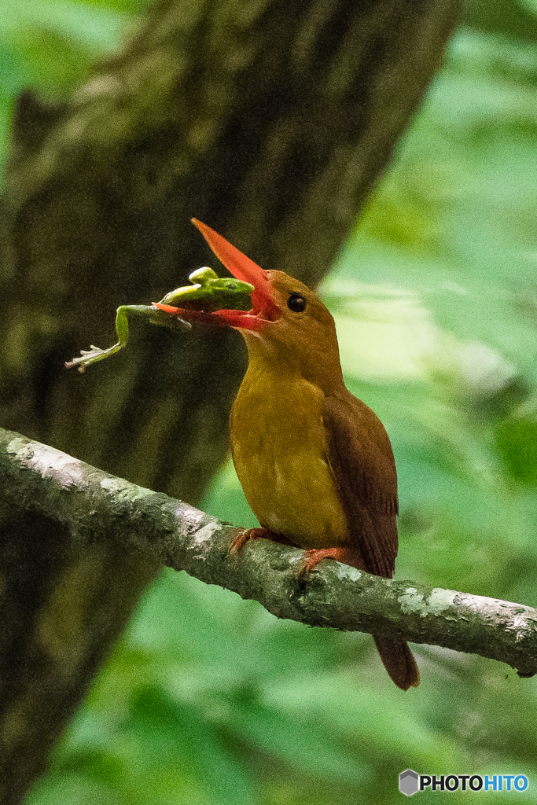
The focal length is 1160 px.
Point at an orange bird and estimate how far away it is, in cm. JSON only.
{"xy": [307, 438], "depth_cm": 51.5}
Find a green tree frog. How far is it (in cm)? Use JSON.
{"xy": [179, 297], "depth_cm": 52.5}
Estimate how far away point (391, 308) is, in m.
0.645
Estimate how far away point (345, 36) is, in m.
0.623
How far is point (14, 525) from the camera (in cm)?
62.1
